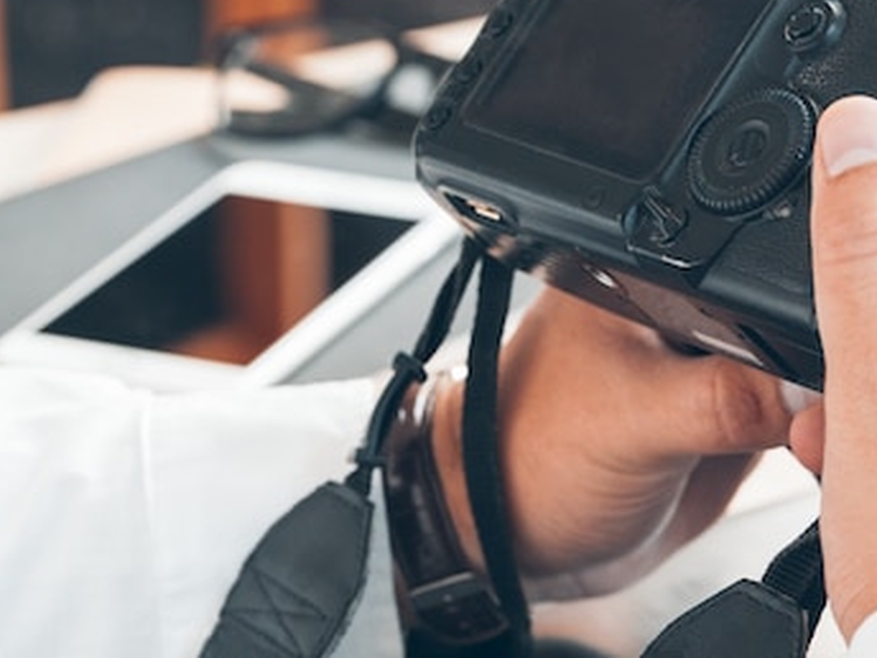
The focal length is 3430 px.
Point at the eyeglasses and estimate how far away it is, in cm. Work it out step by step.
Pixel: (322, 77)
Endpoints: (217, 77), (442, 77)
Apparent size = 442 - 217 = 225 px
True size ≈ 8.7 cm
Depth = focal length × true size / apparent size = 3430 × 8.7 / 225 = 132.6 cm
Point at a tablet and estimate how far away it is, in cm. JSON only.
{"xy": [235, 279], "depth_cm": 111.2}
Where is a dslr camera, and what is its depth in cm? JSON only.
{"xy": [738, 85], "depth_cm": 92.2}
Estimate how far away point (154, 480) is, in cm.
103.4
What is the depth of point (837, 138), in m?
0.86
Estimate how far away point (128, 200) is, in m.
1.24
